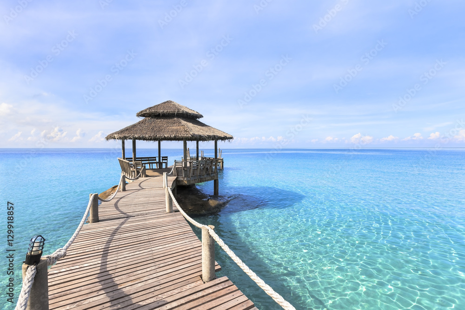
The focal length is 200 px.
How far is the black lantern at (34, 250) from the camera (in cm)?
207.0
